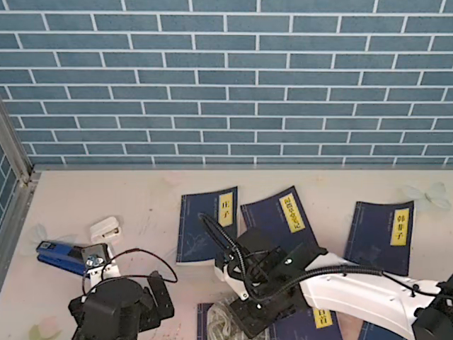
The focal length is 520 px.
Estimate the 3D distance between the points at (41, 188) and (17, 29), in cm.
36.4
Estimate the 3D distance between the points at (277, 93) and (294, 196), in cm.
22.3
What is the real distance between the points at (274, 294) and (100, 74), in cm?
64.6
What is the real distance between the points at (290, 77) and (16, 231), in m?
0.676
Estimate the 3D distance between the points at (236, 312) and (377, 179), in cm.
56.4
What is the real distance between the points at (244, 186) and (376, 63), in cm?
38.6
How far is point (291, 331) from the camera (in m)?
0.955
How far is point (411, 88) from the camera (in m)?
1.105
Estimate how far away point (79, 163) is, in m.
1.258
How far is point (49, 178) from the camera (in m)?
1.227
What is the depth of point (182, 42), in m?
1.014
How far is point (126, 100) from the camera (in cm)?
111.9
